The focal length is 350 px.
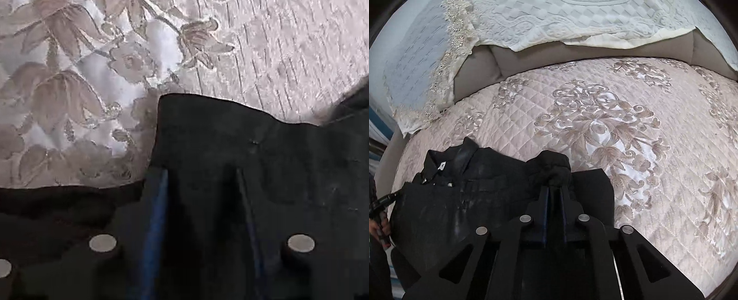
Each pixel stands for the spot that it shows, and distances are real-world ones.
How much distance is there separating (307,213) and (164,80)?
88mm

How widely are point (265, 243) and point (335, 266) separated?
0.059 ft

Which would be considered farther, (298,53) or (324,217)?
(298,53)

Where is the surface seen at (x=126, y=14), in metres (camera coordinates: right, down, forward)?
(-0.030, -0.068, 0.164)

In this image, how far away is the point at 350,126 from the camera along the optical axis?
16.6cm

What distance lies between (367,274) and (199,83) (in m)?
0.120

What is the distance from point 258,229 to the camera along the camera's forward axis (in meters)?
0.084

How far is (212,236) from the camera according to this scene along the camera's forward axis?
0.120 metres

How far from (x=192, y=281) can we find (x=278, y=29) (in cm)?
15.0

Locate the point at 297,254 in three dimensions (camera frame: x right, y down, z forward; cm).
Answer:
(2.4, 2.4, 7.2)

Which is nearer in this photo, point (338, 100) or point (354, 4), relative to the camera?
point (338, 100)

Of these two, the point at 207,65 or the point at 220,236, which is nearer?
the point at 220,236

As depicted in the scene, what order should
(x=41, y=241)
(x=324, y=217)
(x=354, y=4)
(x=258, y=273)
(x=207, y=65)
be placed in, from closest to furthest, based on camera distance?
(x=258, y=273)
(x=41, y=241)
(x=324, y=217)
(x=207, y=65)
(x=354, y=4)

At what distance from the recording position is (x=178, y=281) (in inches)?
4.51

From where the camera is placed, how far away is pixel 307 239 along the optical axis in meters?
0.076

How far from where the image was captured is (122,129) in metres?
0.145

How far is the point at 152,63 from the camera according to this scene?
0.523ft

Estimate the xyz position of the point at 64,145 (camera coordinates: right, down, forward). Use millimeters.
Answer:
(-49, -1, 136)

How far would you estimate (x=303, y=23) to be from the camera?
201 mm

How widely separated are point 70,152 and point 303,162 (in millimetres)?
98

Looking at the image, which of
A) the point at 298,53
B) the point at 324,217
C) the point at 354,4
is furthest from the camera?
the point at 354,4

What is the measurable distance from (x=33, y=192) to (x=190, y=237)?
59mm

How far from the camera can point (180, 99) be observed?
0.145 m
